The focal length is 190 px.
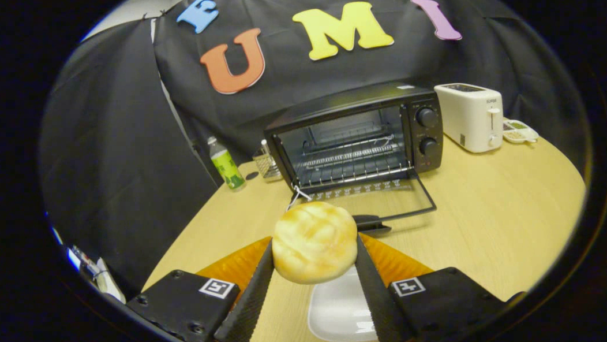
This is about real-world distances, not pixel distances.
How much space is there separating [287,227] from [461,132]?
461 mm

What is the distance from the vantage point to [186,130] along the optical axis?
2.621ft

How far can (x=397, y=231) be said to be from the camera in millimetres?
252

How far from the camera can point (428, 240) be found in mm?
212

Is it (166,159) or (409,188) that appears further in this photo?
(166,159)

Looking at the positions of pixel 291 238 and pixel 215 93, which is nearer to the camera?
pixel 291 238

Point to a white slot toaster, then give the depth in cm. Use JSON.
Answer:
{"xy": [471, 116], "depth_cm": 26.5}

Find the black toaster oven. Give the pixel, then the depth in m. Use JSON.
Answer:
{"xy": [357, 134], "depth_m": 0.521}

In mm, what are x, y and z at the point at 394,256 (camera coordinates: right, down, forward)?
(55, 61, 96)

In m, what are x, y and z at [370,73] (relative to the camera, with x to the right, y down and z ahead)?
(0.239, -0.405, 0.569)

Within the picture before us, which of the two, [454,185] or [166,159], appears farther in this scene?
[166,159]

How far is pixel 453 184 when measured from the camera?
280 millimetres

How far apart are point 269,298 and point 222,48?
986mm

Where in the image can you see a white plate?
(338, 311)

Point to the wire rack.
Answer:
[350, 163]

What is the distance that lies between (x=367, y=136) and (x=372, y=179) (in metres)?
0.193

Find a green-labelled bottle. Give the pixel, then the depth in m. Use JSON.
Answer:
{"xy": [227, 164], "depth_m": 0.538}

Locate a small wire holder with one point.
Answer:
(266,163)

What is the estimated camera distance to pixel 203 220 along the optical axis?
473 mm

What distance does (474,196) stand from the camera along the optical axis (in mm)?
230

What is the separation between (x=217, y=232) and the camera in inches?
15.91

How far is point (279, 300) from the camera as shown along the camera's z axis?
208mm

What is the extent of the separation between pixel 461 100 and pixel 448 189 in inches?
8.70
